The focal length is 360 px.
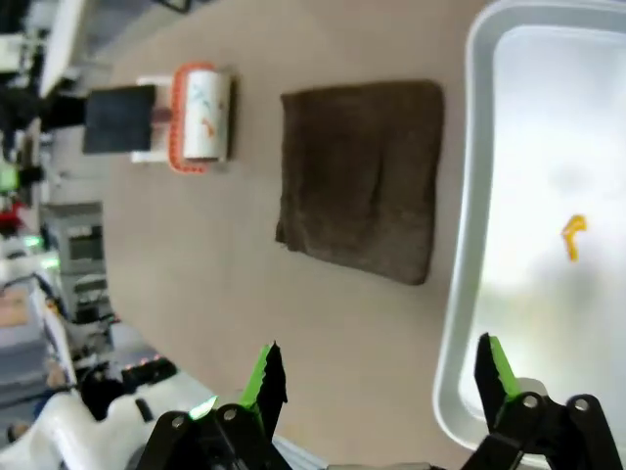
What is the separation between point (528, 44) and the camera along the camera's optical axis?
0.200 metres

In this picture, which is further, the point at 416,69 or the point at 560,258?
the point at 416,69

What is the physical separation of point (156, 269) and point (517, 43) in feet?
1.902

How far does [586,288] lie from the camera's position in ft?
0.650

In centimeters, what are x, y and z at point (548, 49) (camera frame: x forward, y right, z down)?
(19.1, 17.8, -14.5)

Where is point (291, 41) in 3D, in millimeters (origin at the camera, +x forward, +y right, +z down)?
(338, -16, -217)

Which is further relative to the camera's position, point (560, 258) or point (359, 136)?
point (359, 136)

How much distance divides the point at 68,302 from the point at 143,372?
0.583m

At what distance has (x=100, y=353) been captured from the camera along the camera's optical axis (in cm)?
184.7

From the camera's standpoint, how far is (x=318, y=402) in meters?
0.372

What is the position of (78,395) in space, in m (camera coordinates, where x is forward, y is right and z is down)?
(1.666, -1.342, 0.875)

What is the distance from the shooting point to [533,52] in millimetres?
199

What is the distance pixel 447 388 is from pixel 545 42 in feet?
0.924

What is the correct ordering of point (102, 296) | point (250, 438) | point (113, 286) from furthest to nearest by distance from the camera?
1. point (102, 296)
2. point (113, 286)
3. point (250, 438)

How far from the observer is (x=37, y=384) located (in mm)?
3341

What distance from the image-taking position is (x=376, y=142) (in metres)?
0.286

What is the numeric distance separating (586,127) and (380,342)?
9.84 inches

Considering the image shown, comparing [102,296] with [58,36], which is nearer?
[58,36]

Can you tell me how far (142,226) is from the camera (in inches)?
22.87

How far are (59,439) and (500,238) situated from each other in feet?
2.413

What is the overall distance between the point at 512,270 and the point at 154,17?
2.662 m

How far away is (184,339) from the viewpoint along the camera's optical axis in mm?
538

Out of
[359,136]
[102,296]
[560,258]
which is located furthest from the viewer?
[102,296]
